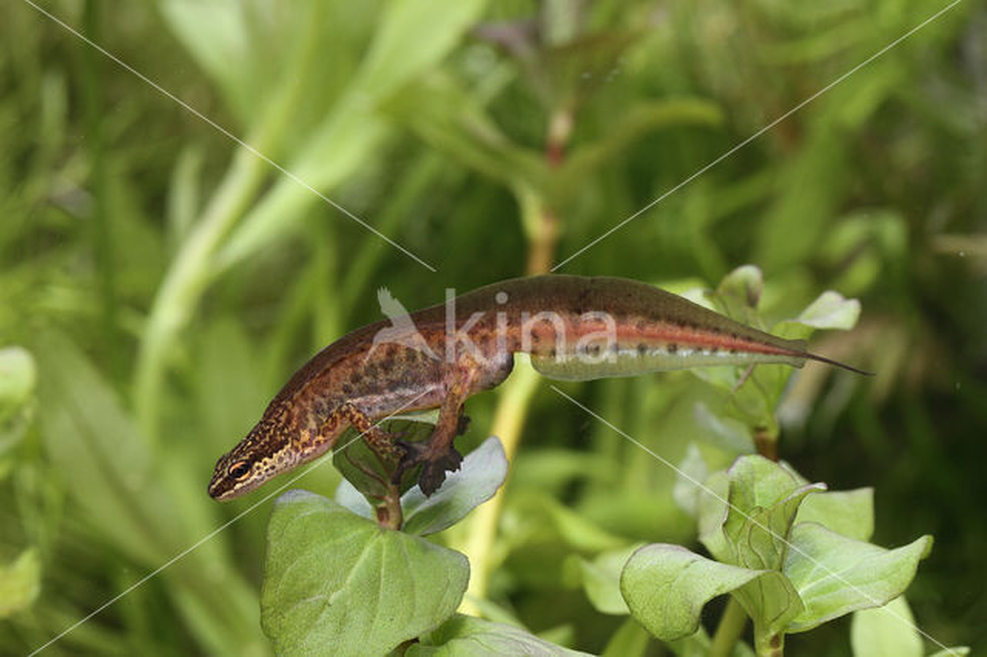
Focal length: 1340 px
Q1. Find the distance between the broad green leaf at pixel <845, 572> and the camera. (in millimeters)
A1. 156

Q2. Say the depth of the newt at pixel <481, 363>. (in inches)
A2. 6.3

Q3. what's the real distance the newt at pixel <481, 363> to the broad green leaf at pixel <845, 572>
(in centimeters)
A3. 4.9

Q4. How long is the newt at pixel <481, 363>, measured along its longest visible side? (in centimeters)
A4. 7.7

